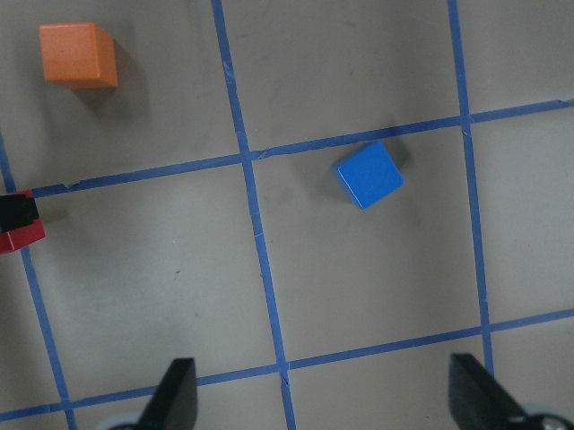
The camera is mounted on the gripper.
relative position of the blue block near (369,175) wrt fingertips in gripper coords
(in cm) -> right by 6, up by 7, forward by 25
